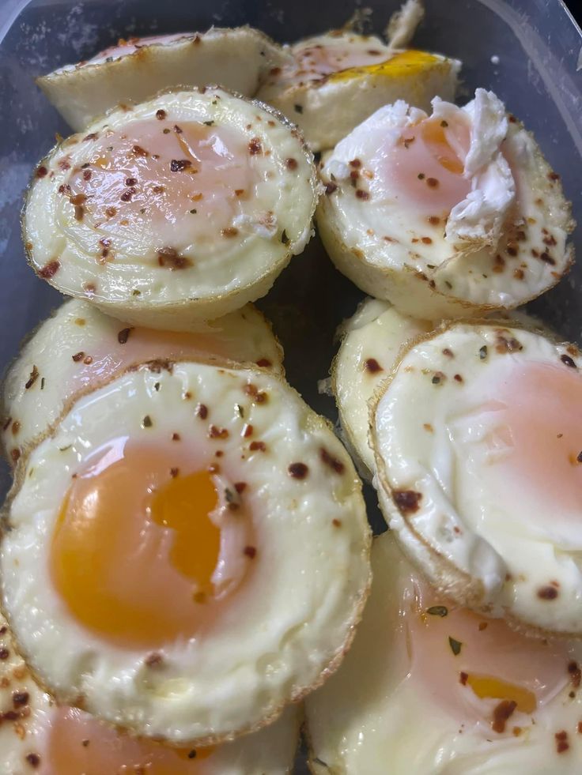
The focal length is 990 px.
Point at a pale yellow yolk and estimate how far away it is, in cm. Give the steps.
Location: (140, 547)
Opposite edges: (138, 446), (140, 647)
Span in pixels = √((140 - 138)² + (647 - 446)²) = 201 px
True span ≈ 3.6 cm
Distance = focal length · true span / span in pixels = 990 · 3.6 / 201 = 17.7 cm
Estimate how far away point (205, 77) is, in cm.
24.3
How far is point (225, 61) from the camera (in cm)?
24.3
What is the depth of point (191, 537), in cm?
17.7
